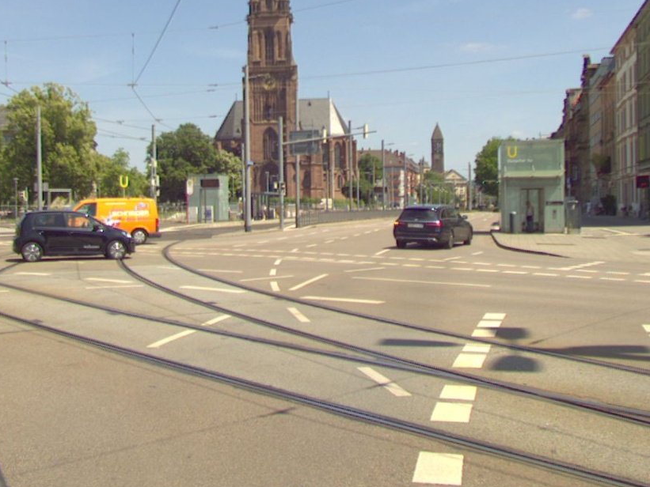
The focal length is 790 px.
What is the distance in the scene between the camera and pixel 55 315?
10326 millimetres

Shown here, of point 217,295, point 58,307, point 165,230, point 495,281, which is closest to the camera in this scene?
point 58,307

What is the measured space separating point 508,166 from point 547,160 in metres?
1.73

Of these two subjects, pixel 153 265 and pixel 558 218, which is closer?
pixel 153 265

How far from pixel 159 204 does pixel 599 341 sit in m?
26.5

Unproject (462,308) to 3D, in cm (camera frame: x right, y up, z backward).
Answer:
(182, -85, -1094)

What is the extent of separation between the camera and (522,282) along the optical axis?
14292mm

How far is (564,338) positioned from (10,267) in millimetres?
14394

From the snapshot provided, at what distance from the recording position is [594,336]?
854cm

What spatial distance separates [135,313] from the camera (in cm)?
1075

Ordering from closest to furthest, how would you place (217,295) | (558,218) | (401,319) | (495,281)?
(401,319)
(217,295)
(495,281)
(558,218)

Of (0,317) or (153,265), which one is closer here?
(0,317)

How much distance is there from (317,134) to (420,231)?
25355mm

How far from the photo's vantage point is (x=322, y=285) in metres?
14.1

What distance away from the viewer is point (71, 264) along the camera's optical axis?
64.4 ft

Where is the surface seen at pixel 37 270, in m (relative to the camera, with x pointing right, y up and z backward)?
(-6.60, -0.62, -17.59)

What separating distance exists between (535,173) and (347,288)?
2632 cm

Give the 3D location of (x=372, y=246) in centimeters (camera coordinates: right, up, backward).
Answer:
(149, -8, -2637)

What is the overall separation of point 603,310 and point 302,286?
5.25 metres

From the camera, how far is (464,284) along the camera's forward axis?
13.8 metres

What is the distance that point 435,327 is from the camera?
942 centimetres

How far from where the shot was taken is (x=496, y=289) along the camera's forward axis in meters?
12.9

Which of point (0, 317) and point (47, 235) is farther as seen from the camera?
point (47, 235)
